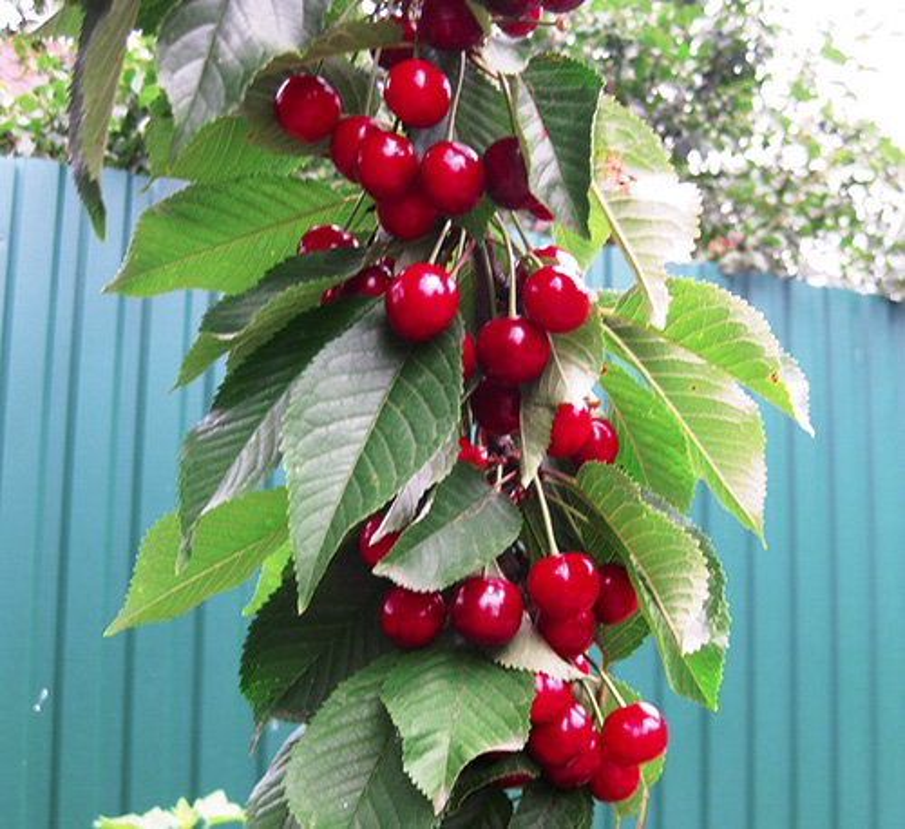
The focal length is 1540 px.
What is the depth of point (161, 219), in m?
0.49
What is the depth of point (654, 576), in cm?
44.8
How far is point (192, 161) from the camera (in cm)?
48.3
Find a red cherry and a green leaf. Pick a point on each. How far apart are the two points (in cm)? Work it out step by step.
Red cherry: at (420, 301), depth ≈ 41.8 cm
Green leaf: at (362, 431), depth ≈ 41.4 cm
Offset in the image plane ≈ 3.8 cm
Depth offset = 41.8 - 41.4 = 0.4 cm
Total distance = √(offset in the image plane² + depth offset²) = √(3.8² + 0.4²) = 3.8 cm
